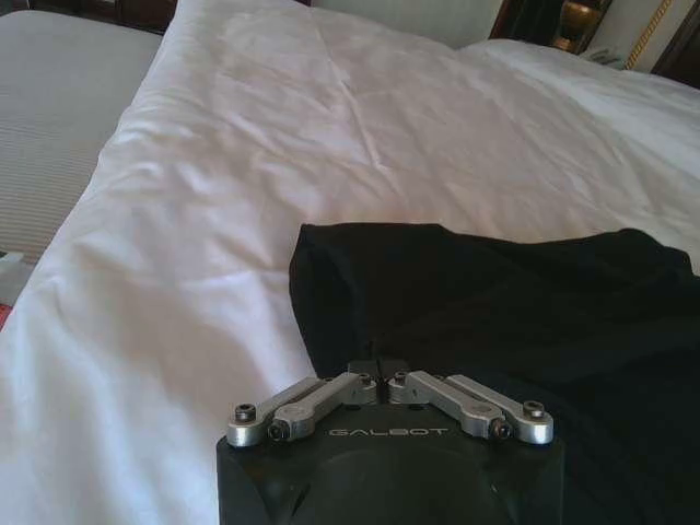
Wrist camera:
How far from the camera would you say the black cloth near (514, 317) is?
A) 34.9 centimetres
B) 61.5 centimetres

A) 34.9 centimetres

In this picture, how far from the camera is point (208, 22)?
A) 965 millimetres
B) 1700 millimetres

A) 965 millimetres

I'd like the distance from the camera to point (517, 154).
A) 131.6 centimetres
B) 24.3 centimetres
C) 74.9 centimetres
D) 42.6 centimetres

C) 74.9 centimetres

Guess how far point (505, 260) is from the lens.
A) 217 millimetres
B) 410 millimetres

B) 410 millimetres

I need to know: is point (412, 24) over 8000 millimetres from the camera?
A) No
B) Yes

A) No

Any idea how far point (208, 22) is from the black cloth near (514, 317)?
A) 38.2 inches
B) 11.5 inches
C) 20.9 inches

A) 38.2 inches

